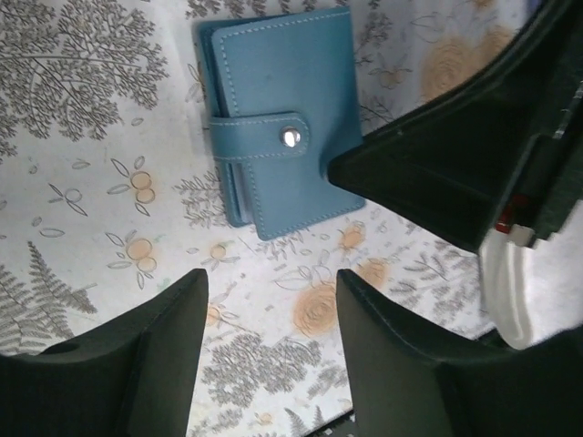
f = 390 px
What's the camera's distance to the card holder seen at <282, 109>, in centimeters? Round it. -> 19 cm.
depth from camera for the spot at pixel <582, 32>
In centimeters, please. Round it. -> Roughly 13 cm.
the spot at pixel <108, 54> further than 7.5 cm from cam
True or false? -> True
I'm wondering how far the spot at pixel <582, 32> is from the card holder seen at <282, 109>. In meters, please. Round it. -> approx 0.12 m
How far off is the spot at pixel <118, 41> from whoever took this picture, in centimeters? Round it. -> The spot at pixel <118, 41> sits about 17 cm away.
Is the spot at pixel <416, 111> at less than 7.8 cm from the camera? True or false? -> False
